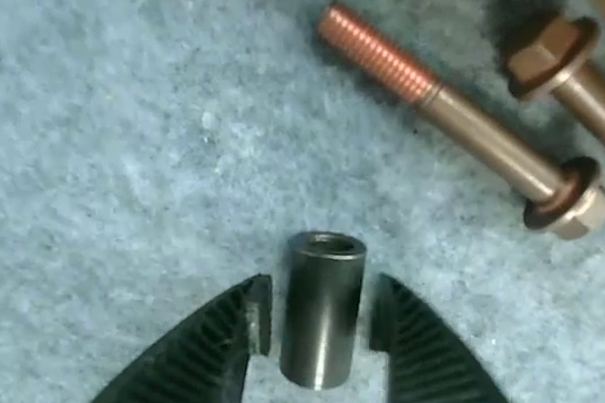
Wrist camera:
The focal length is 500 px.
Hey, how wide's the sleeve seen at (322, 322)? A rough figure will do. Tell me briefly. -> For the sleeve seen at (322, 322), the width is 17 mm.
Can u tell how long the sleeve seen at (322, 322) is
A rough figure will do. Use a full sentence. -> Lengthwise, the sleeve seen at (322, 322) comes in at around 36 mm.
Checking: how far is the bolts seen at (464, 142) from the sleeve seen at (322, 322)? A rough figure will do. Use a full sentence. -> The direct distance between the bolts seen at (464, 142) and the sleeve seen at (322, 322) works out to 51 mm.
